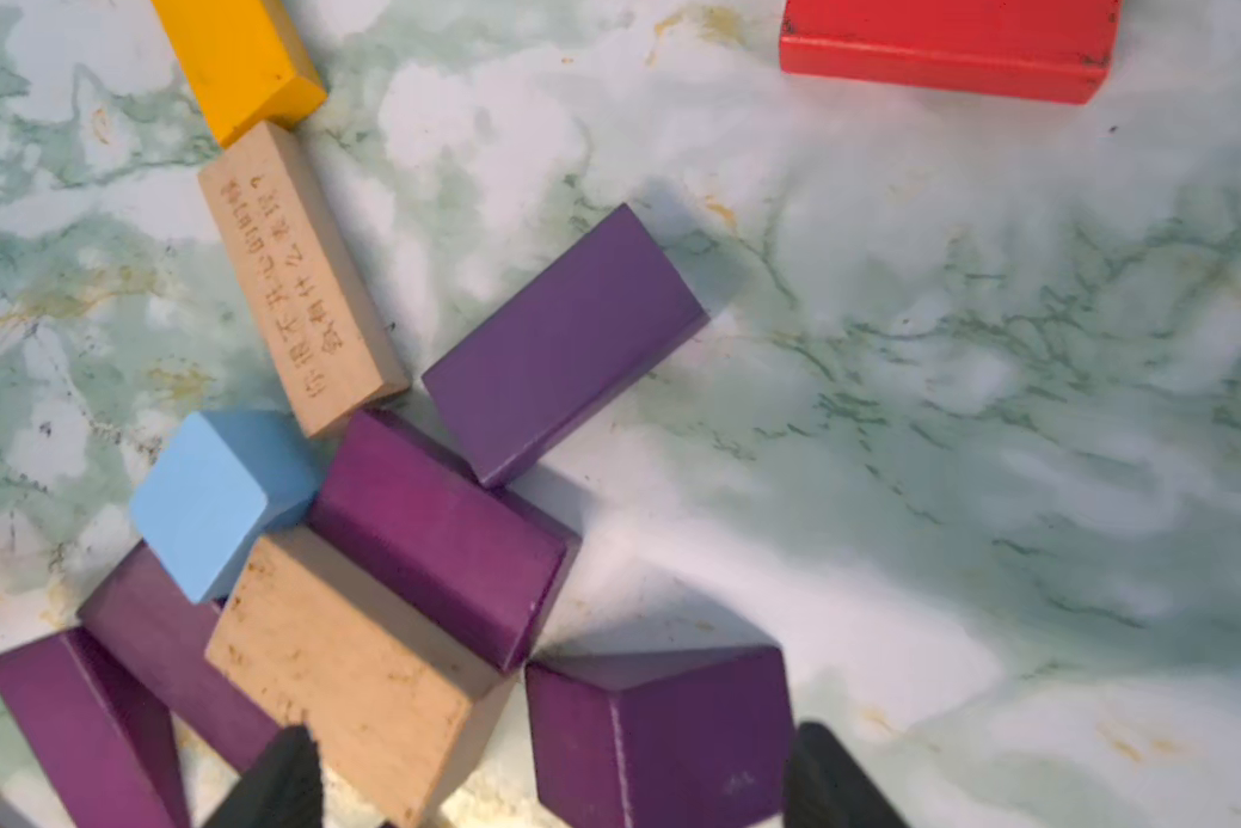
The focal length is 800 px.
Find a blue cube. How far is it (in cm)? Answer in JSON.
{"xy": [227, 500], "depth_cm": 17.7}
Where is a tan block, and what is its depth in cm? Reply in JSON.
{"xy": [356, 680], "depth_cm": 16.3}
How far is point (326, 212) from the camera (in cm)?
20.8
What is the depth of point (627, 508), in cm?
18.0
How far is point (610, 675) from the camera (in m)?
0.16
